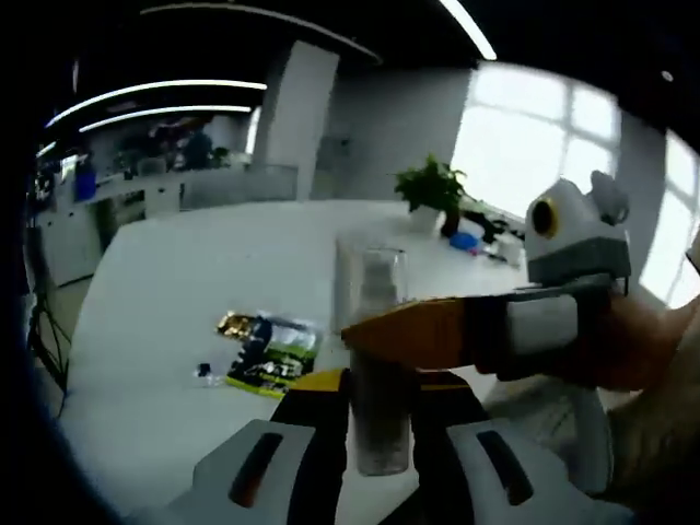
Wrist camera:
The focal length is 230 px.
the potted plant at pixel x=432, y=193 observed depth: 985 millimeters
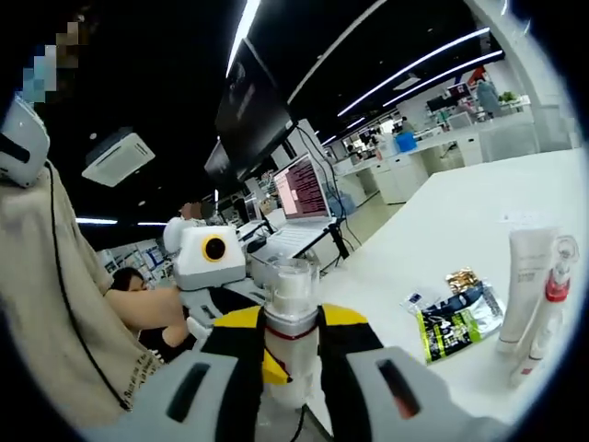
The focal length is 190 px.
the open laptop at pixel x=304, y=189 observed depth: 689 millimeters
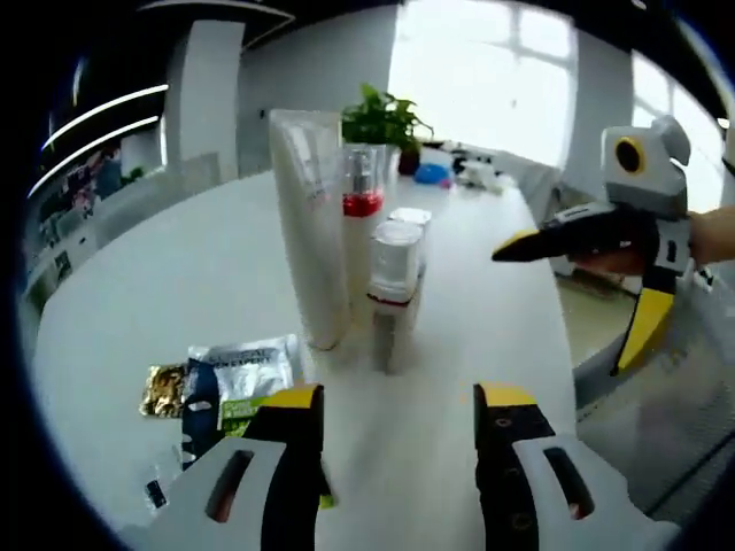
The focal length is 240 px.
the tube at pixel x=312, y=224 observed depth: 118 millimeters
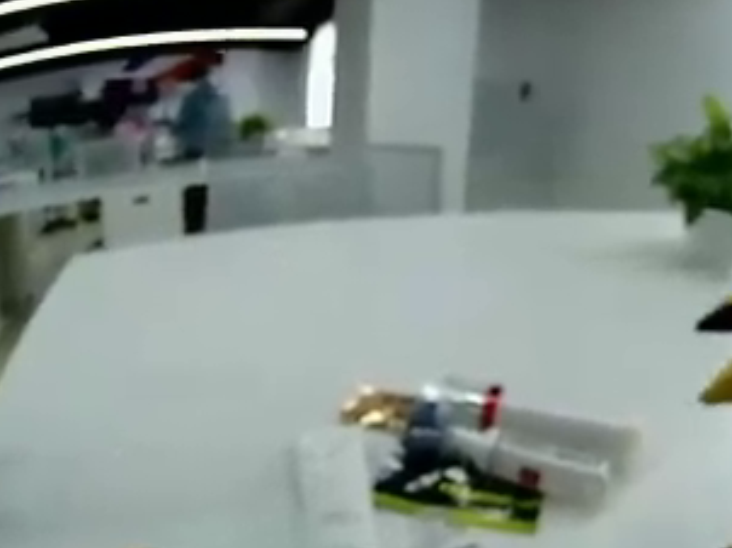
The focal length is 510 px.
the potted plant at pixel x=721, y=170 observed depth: 915 millimeters
